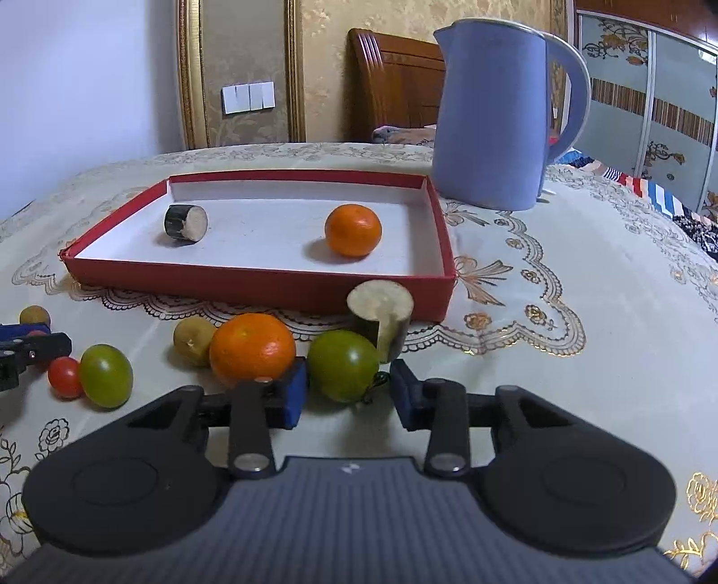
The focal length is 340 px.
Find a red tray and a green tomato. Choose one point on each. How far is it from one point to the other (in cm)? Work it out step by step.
Red tray: pixel (251, 288), depth ≈ 20.5 cm
Green tomato: pixel (343, 365), depth ≈ 14.5 cm
Difference across the image ≈ 6.8 cm
Depth difference = 20.5 − 14.5 = 6.0 cm
Distance = √(difference across the image² + depth difference²) = √(6.8² + 6.0²) = 9.1 cm
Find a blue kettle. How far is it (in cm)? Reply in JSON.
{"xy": [492, 117], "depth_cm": 32.3}
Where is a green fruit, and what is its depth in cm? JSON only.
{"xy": [107, 375], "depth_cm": 13.6}
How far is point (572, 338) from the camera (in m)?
0.189
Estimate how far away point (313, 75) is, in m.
1.045
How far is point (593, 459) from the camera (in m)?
0.047
